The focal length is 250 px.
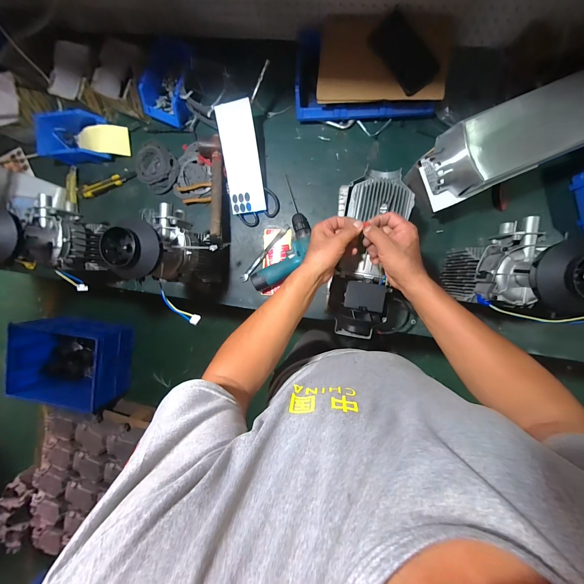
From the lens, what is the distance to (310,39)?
1.979ft

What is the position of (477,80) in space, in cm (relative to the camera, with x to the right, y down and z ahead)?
(46.9, -53.4, 63.8)

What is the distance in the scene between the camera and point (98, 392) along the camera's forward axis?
4.523 feet

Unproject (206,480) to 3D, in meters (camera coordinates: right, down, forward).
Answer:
(-0.058, 0.127, 0.170)

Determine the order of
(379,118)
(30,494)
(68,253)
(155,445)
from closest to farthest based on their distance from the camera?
(155,445)
(68,253)
(379,118)
(30,494)

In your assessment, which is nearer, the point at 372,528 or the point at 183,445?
the point at 372,528

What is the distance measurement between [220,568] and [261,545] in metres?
0.023

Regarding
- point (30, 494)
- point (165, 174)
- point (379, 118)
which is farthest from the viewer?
point (30, 494)

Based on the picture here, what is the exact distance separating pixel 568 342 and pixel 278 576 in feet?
2.952

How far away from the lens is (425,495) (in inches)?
6.36

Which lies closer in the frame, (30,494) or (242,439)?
(242,439)

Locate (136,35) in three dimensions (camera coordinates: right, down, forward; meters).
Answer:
(-0.409, -0.672, 0.661)

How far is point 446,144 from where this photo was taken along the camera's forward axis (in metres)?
0.528

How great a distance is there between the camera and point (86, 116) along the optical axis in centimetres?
72.3

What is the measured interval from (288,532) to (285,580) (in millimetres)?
18

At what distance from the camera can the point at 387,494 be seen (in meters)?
0.156

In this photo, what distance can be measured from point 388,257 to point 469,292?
0.866 feet

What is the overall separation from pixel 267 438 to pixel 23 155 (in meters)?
1.209

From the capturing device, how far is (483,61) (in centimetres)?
62.3

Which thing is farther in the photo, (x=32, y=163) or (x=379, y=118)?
(x=32, y=163)

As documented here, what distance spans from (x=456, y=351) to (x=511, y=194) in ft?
1.771

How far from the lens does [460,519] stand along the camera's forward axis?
0.153m

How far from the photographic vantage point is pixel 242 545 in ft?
0.466
